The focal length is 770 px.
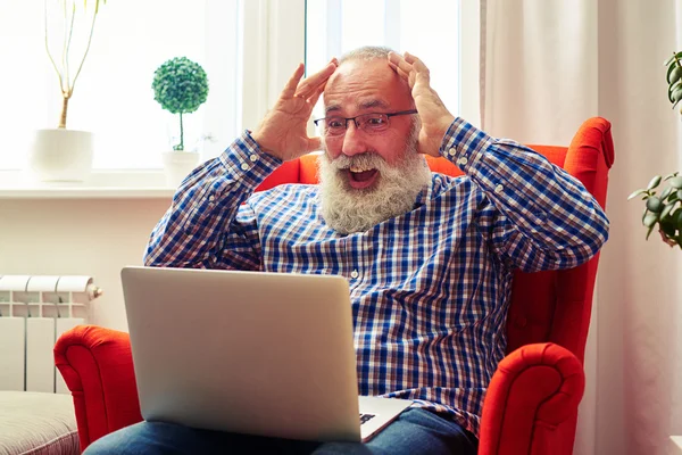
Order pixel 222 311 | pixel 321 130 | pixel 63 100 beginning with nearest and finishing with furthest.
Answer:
pixel 222 311 < pixel 321 130 < pixel 63 100

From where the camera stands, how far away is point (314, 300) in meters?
1.01

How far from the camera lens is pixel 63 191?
235 centimetres

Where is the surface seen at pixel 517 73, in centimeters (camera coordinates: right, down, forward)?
(47, -41, 207)

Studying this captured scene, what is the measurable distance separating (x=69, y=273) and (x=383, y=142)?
127cm

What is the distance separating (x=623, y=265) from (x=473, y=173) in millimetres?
756

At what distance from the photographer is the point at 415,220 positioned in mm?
1624

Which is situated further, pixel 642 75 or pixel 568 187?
pixel 642 75

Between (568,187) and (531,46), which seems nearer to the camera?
(568,187)

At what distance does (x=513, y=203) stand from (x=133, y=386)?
78cm

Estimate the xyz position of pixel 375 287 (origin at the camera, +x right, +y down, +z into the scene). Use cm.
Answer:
(7, 12, 154)

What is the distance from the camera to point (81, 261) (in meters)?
2.44

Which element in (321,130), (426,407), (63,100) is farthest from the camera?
(63,100)

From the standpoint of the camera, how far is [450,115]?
1.56m

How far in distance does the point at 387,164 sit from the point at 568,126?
610 mm

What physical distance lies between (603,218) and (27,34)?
2.03 metres

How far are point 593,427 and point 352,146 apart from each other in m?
1.00

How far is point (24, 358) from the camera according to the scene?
2299 mm

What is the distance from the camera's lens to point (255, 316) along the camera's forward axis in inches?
40.7

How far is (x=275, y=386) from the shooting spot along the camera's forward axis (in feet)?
3.47

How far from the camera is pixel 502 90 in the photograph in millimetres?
2074

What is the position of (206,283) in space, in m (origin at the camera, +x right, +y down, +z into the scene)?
(-0.18, 0.08, 1.05)

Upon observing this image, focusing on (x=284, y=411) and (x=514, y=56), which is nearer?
(x=284, y=411)
